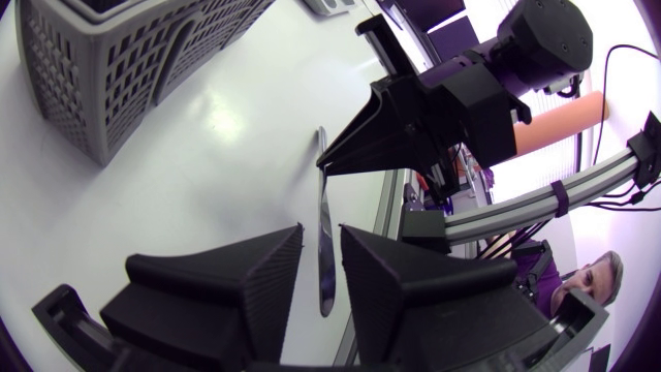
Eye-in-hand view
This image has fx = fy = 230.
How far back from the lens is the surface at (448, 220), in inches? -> 10.3
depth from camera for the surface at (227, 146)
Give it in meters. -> 0.183
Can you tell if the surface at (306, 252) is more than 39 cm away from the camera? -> No
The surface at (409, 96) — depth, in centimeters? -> 14.6
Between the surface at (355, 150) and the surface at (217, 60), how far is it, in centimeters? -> 15.9
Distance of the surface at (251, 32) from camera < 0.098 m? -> No
